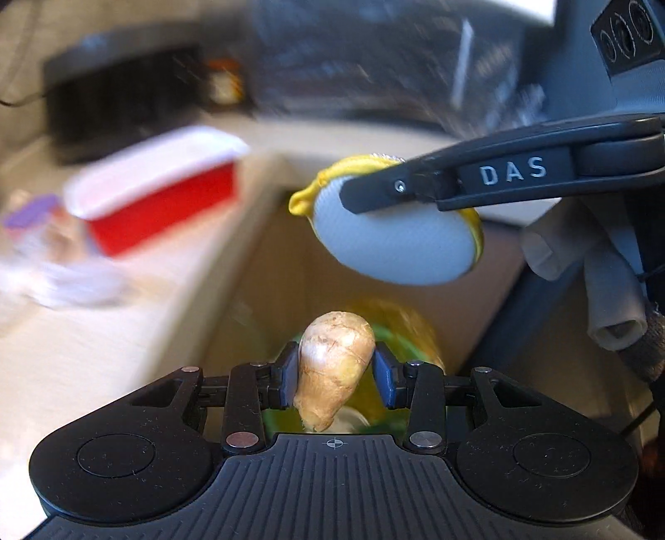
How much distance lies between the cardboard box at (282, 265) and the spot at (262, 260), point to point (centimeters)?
It's about 9 centimeters.

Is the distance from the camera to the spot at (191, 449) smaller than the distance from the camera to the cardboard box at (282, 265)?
yes

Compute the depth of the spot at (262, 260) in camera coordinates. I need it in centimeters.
That's 41 centimeters.

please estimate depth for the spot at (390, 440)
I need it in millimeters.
60 millimeters or so.

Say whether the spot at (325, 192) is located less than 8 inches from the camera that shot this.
yes

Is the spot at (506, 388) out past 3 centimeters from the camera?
yes

